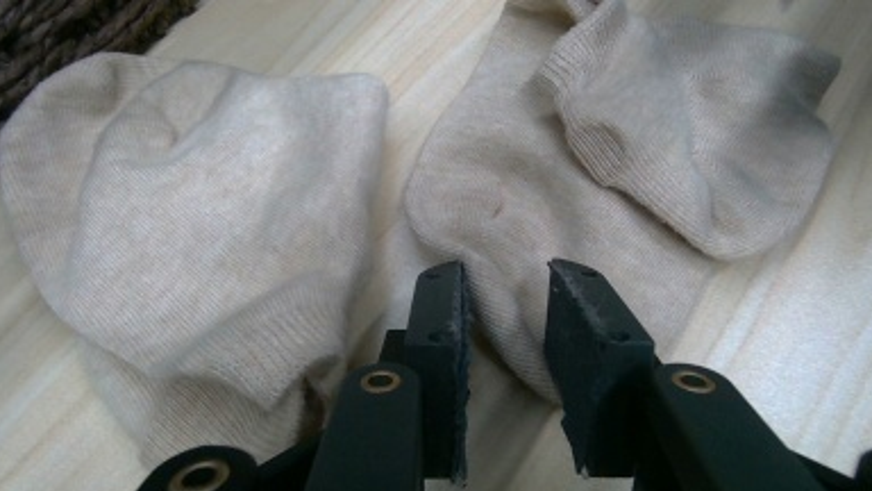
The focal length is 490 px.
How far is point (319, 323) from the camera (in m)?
0.089
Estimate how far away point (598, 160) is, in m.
0.105
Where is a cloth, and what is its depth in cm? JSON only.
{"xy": [627, 146], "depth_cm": 10.3}
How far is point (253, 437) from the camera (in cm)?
8.5
